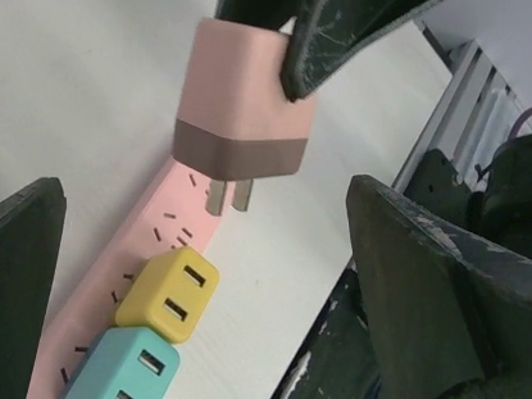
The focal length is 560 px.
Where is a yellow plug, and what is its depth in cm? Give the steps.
Position in the image: (171, 290)
Endpoints: (151, 327), (192, 249)
Span in pixels = sqrt((192 - 151)**2 + (327 - 249)**2) = 88 px
Real span ~ 3.9 cm
Depth = focal length * real span / span in pixels = 560 * 3.9 / 88 = 24.8 cm
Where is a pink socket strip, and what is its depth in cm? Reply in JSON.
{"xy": [168, 225], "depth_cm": 30.9}
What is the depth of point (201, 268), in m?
0.26
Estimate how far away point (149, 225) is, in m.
0.30
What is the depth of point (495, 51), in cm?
66.4
